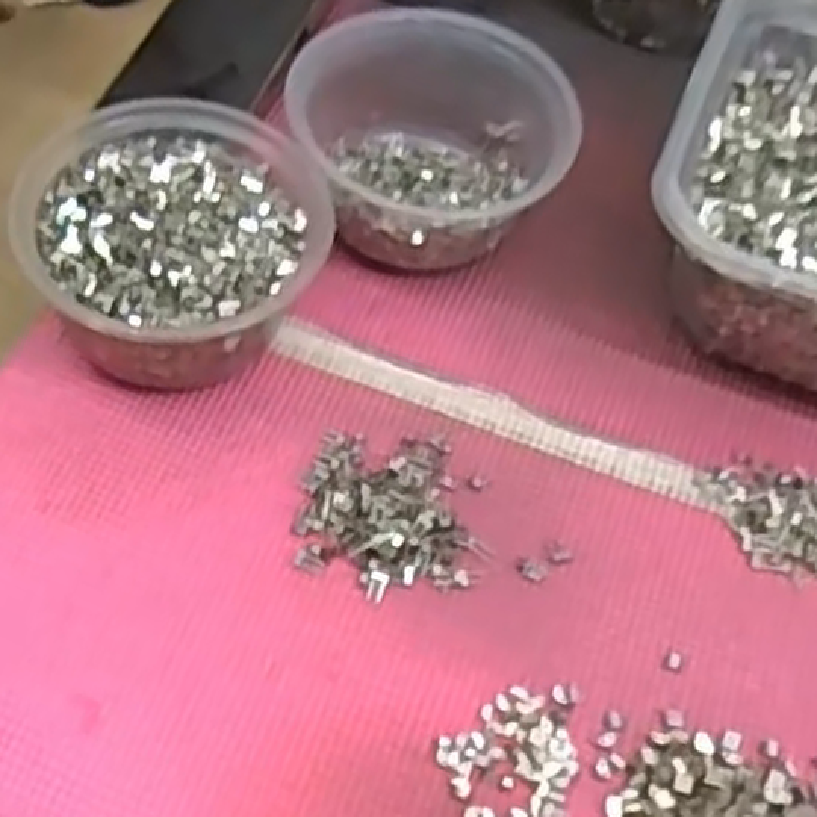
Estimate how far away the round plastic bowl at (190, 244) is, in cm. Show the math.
Edge pixels: (7, 230), (335, 230)
Actual span ≈ 12.8 cm
Span in pixels = 335 - 7 = 328 px
Focal length ≈ 1210 px
Depth = focal length * actual span / span in pixels = 1210 * 12.8 / 328 = 47.2 cm
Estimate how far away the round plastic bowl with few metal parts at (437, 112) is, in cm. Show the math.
Edge pixels: (287, 125), (582, 125)
Actual span ≈ 12.1 cm
Span in pixels = 582 - 287 = 295 px
Depth = focal length * actual span / span in pixels = 1210 * 12.1 / 295 = 49.6 cm
